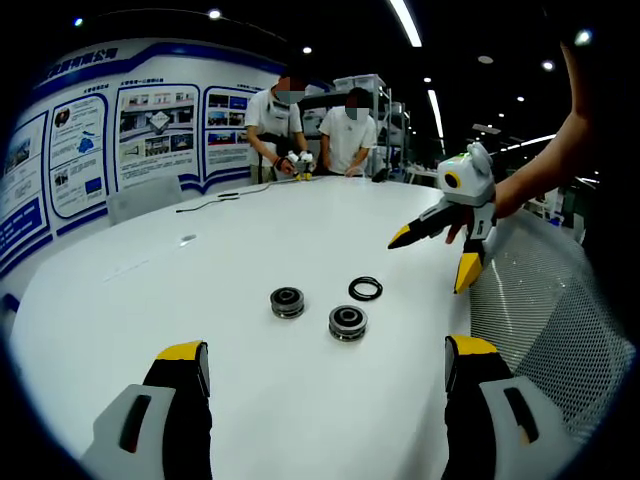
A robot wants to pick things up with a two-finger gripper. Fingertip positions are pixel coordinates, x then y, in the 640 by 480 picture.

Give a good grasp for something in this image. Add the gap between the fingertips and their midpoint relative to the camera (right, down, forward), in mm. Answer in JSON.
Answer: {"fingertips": [[263, 307], [312, 303]], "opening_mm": 62, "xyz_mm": [-45, 76, 253]}

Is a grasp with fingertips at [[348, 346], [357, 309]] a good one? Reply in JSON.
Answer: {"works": true}

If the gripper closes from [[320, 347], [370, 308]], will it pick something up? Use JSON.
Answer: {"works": true}

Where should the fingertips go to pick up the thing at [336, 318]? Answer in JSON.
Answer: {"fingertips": [[319, 322], [375, 328]]}

